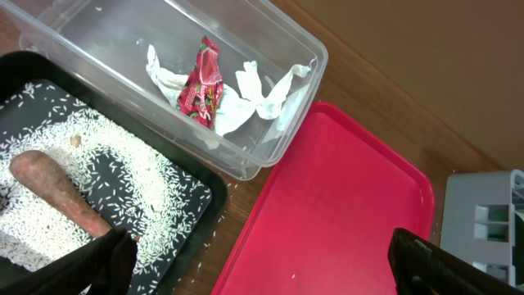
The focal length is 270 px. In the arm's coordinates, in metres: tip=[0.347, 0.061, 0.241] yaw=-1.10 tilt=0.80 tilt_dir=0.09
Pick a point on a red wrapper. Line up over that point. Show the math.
Red wrapper: pixel (201, 82)
Where the gripper would land: (185, 228)
Offset right in the image ≈ 0.002 m
Offset up in the image ≈ 0.185 m
Image right, in the arm's axes = (cos(yaw), sin(yaw)) = (cos(-1.10), sin(-1.10)) = (0.454, -0.891)
Image up, in the arm's axes = (-sin(yaw), cos(yaw)) = (0.891, 0.454)
Move = offset right · image right + offset up · image up = 0.002 · (0.454, -0.891) + 0.185 · (0.891, 0.454) = (0.166, 0.082) m
Goal = tip + move = (0.347, 0.061) + (0.166, 0.082) = (0.513, 0.143) m
Length of the move = √(0.166² + 0.082²) = 0.185 m
Lined up before moving (within 0.02 m)? 0.185 ≥ 0.02, so no
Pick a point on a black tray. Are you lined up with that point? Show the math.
Black tray: pixel (188, 177)
Where the gripper would land: (185, 228)
Offset right in the image ≈ -0.002 m
Offset up in the image ≈ 0.063 m
Image right, in the arm's axes = (cos(yaw), sin(yaw)) = (cos(-1.10), sin(-1.10)) = (0.454, -0.891)
Image up, in the arm's axes = (-sin(yaw), cos(yaw)) = (0.891, 0.454)
Move = offset right · image right + offset up · image up = -0.002 · (0.454, -0.891) + 0.063 · (0.891, 0.454) = (0.055, 0.030) m
Goal = tip + move = (0.347, 0.061) + (0.055, 0.030) = (0.402, 0.091) m
Length of the move = √(0.055² + 0.030²) = 0.063 m
Lined up (within 0.02 m)? 0.063 ≥ 0.02, so no
